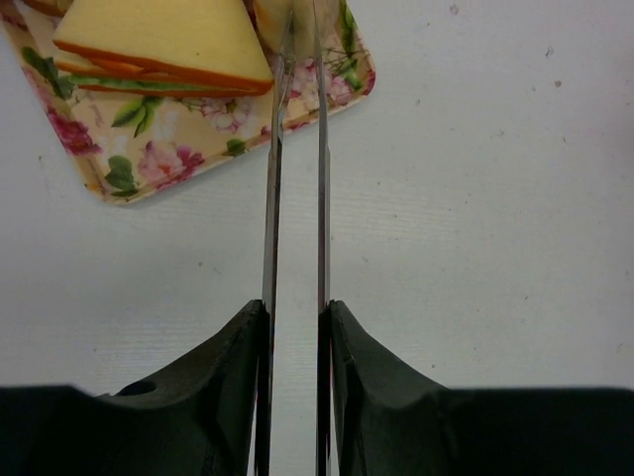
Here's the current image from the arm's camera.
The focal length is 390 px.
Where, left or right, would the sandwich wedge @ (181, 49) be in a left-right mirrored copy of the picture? right
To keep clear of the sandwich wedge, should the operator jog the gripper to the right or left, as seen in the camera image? right
